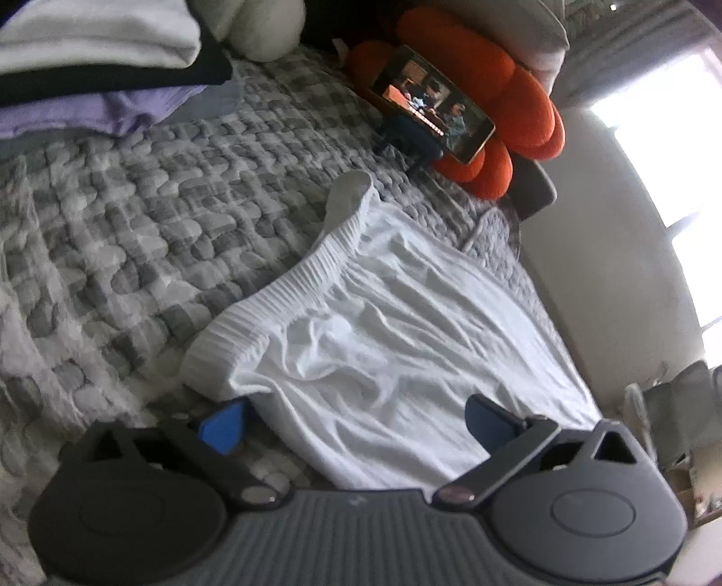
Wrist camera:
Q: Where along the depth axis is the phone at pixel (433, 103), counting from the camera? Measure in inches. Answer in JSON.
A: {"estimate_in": 13.5}
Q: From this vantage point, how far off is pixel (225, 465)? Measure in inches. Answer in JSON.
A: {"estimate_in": 2.8}
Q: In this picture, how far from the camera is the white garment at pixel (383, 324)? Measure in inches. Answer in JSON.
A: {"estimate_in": 8.9}
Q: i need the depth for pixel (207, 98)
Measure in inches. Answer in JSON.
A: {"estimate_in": 7.7}
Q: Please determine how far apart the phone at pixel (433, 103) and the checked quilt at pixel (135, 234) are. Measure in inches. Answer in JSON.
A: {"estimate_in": 14.1}
